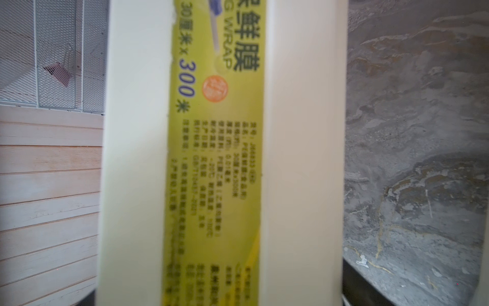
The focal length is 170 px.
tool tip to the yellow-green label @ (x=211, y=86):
3 inches
